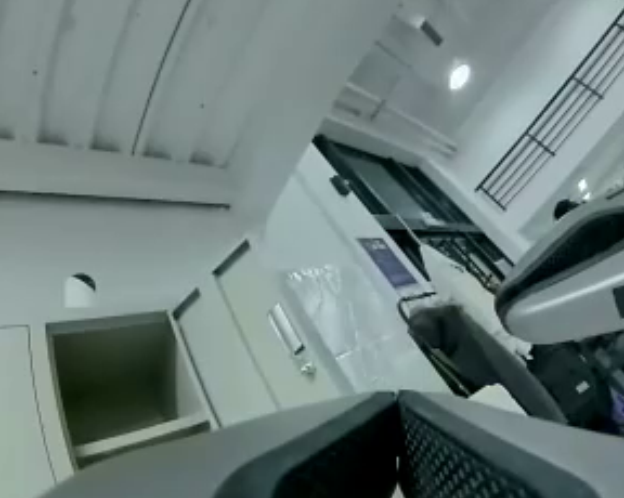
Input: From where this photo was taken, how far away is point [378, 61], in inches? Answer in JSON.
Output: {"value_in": 176.5}
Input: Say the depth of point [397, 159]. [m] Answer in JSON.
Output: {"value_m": 5.625}
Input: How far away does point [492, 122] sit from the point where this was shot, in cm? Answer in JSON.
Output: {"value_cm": 579.4}
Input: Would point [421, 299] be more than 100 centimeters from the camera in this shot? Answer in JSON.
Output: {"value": true}
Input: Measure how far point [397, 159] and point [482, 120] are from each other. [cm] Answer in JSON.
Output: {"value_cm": 228.6}
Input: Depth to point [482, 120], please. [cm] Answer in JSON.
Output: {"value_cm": 594.6}
